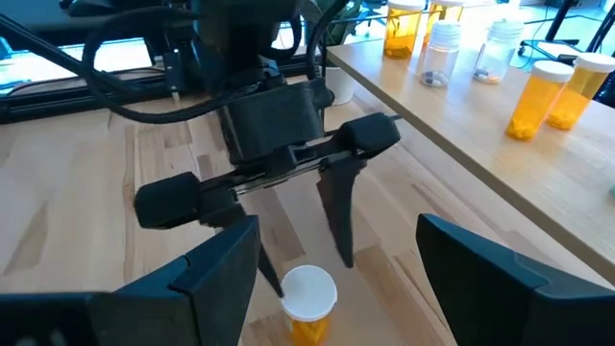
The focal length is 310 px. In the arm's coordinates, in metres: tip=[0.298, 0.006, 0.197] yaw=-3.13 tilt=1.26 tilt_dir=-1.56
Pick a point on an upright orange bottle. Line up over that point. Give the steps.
Upright orange bottle: at (307, 306)
Where the gripper would land: below the image
Offset right in the image: about -0.015 m
Offset up in the image: about 0.047 m
Image right, in the arm's axes = (cos(yaw), sin(yaw)) = (cos(-3.13), sin(-3.13)) = (-1.000, -0.012)
Image up, in the arm's axes = (-sin(yaw), cos(yaw)) = (0.012, -1.000)
Move = offset right * image right + offset up * image up = -0.015 * (-1.000, -0.012) + 0.047 * (0.012, -1.000) = (0.016, -0.047) m
New position = tip + move = (0.298, 0.006) + (0.016, -0.047) = (0.314, -0.041) m
Distance to move = sqrt(0.016^2 + (-0.047)^2) = 0.050 m
Lined up before the move (within 0.02 m)? 0.050 >= 0.02, so no
